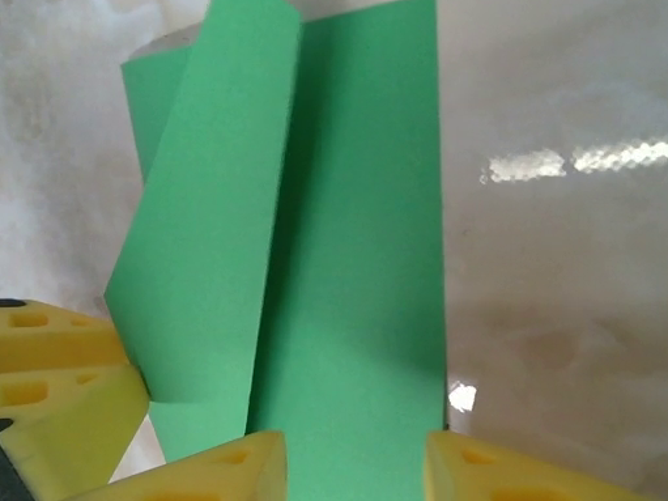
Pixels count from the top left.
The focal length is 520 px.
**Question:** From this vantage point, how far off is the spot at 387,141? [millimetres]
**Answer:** 92

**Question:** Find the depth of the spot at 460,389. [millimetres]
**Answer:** 94

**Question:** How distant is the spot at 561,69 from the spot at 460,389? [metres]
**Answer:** 0.057

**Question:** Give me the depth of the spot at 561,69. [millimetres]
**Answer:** 70

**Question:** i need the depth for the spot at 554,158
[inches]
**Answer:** 2.9

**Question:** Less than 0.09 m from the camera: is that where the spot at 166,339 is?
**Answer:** No.

